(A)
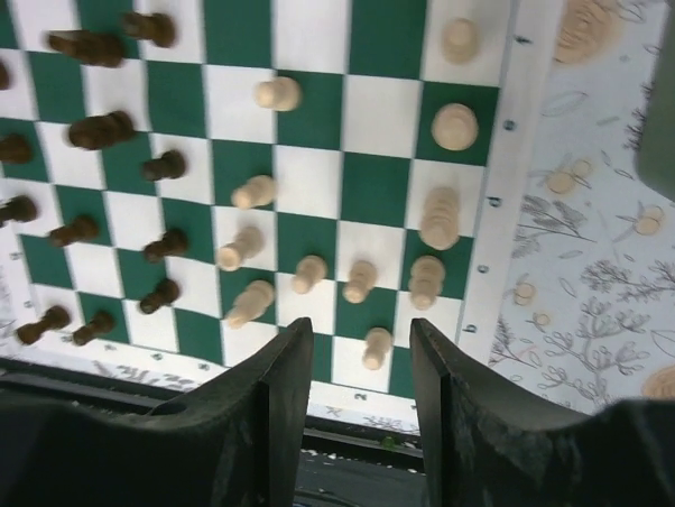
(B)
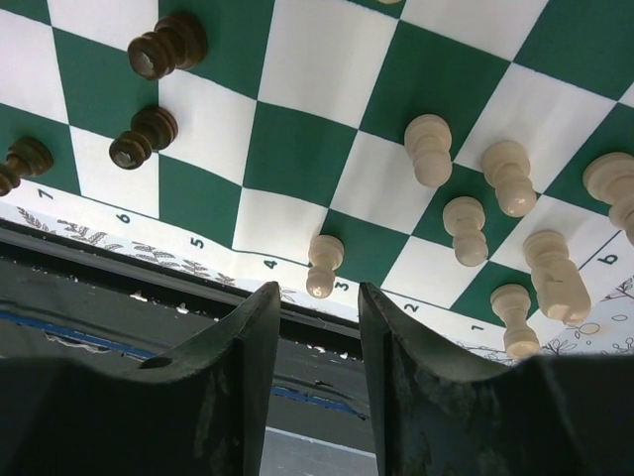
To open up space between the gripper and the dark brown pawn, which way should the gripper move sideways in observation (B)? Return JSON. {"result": "right"}
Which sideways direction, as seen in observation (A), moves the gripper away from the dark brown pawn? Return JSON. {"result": "right"}
